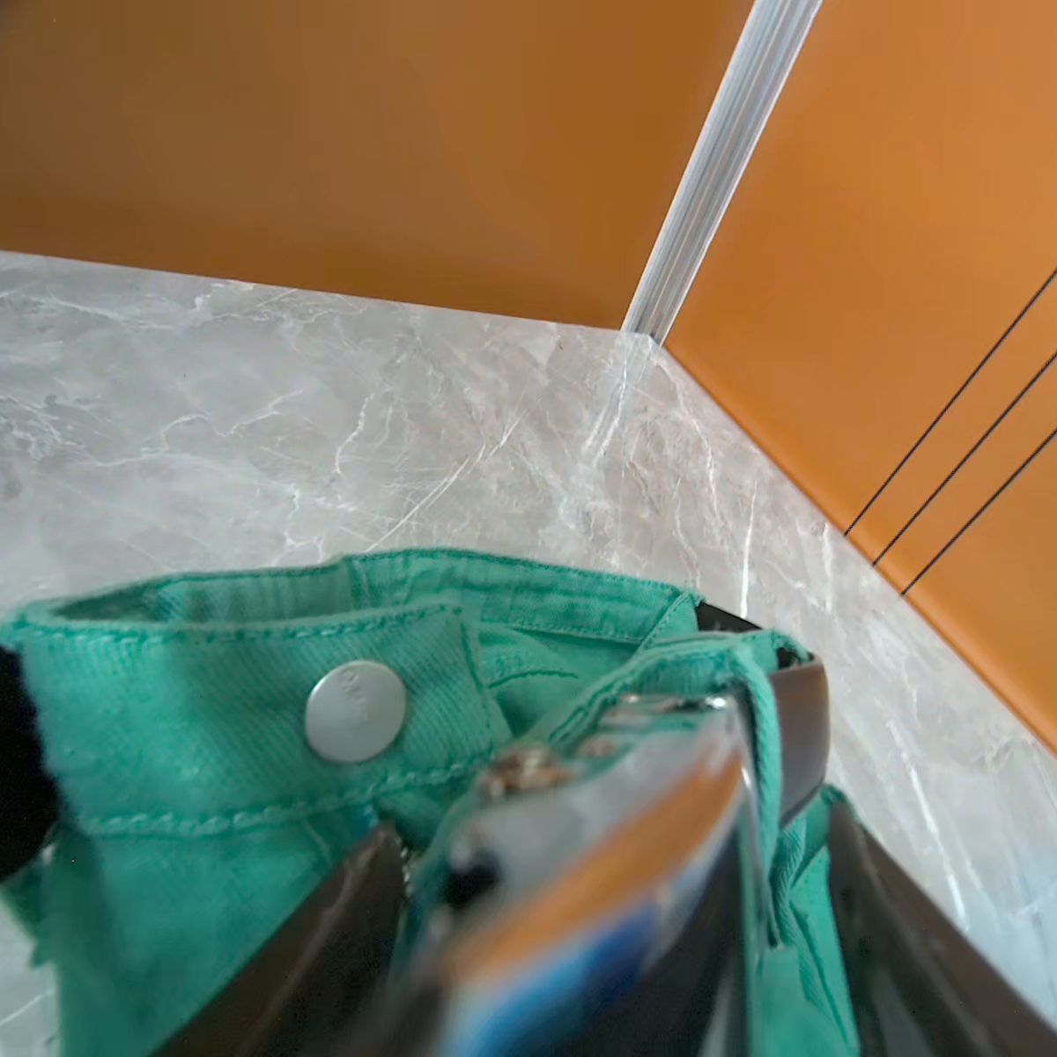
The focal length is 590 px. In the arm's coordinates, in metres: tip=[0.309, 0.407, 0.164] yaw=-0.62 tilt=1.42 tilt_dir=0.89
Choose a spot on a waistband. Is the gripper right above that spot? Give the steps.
Waistband: at (201, 732)
Spot straight below the gripper: below the picture
Error right in the picture ≈ -0.072 m
Error up in the picture ≈ 0.016 m
Picture right, in the arm's axes = (cos(yaw), sin(yaw)) = (cos(-0.62), sin(-0.62)) = (0.814, -0.581)
Picture up, in the arm's axes = (-sin(yaw), cos(yaw)) = (0.581, 0.814)
Move = error right · picture right + error up · picture up = -0.072 · (0.814, -0.581) + 0.016 · (0.581, 0.814) = (-0.049, 0.055) m
Target = tip + move = (0.309, 0.407) + (-0.049, 0.055) = (0.260, 0.462) m
Distance to move = √((-0.049)² + 0.055²) = 0.074 m
Lined up (within 0.02 m)? 0.074 ≥ 0.02, so no
